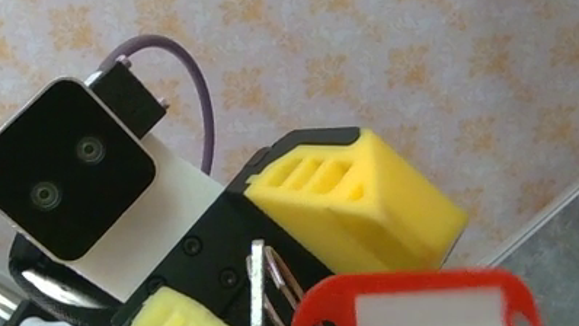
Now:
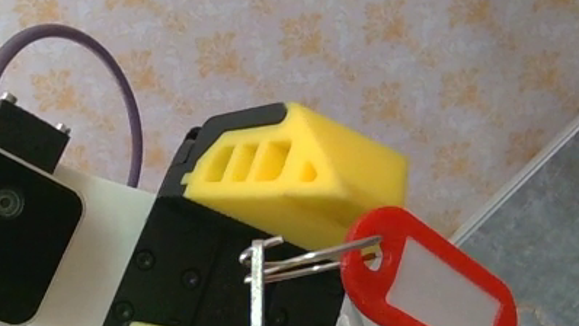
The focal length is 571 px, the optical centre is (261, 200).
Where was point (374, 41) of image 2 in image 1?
[395, 85]
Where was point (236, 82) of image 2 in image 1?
[258, 116]
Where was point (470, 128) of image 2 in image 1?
[484, 175]
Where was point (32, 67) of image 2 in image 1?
hidden
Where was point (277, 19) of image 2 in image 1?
[302, 58]
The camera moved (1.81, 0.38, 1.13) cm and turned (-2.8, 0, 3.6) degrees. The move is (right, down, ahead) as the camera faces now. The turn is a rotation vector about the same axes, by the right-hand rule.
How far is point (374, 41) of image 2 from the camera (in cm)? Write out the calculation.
Match in image 1: (395, 85)
Lens distortion: small
Without the rotation = (395, 85) rotated by (2.8, 0, -3.6) degrees = (388, 47)
Parallax in x = 388 − 374 = 14 px
Pixels from centre = 388 − 261 = 127 px
Depth = (focal length × move right − pixels from centre × move ahead) / parallax = (571 × 1.81 − 127 × 1.13) / 14 = (1033.51 − 143.51) / 14 = 890 / 14 = 63.6 cm
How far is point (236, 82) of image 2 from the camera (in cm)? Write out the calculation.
Match in image 1: (258, 116)
Lens distortion: small
Without the rotation = (258, 116) rotated by (2.8, 0, -3.6) degrees = (252, 88)
Parallax in x = 252 − 236 = 16 px
Pixels from centre = 252 − 261 = -9 px
Depth = (focal length × move right − pixels from centre × move ahead) / parallax = (571 × 1.81 − (-9) × 1.13) / 16 = (1033.51 − (-10.17)) / 16 = 1043.68 / 16 = 65.2 cm
